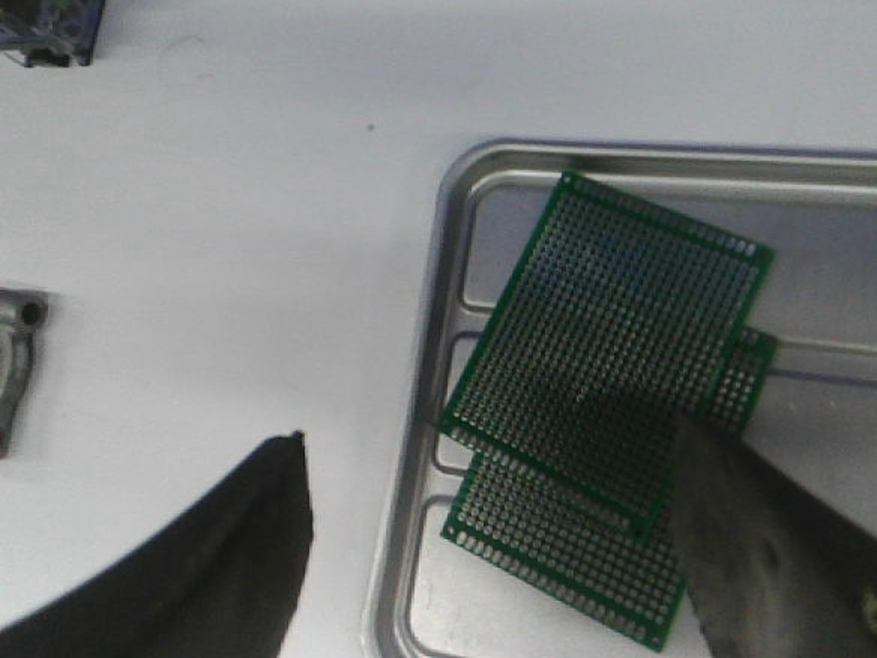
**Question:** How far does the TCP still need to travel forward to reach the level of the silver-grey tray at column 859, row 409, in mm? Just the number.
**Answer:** 55

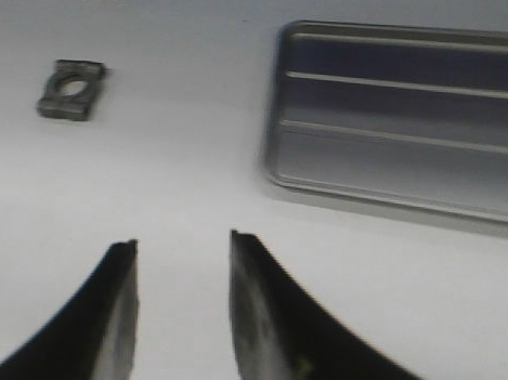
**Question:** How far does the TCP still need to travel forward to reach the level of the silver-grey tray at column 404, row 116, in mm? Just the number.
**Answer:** 232

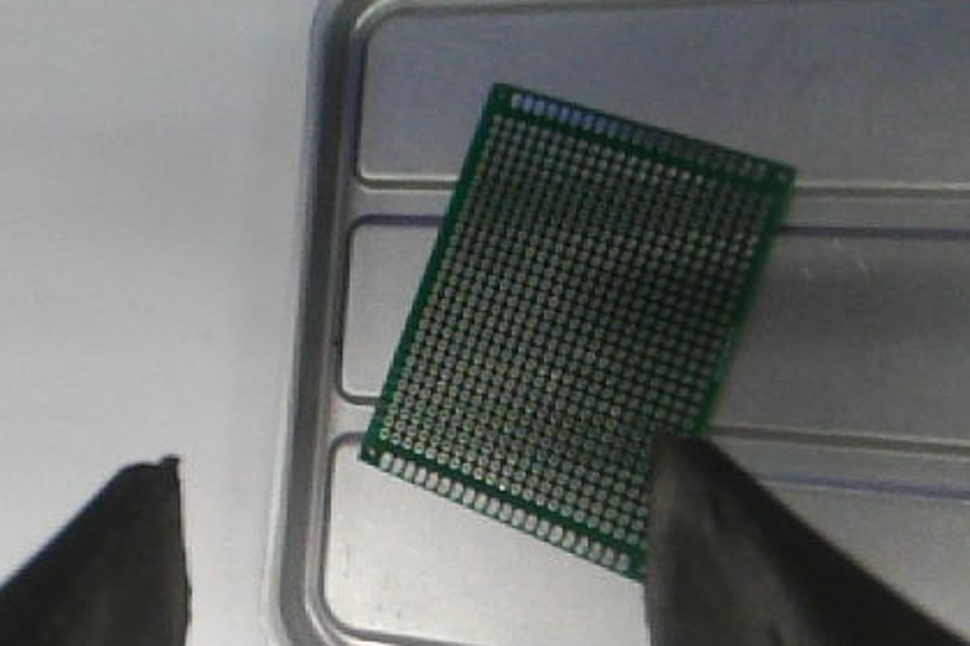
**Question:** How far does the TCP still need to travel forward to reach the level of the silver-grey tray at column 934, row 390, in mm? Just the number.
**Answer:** 74

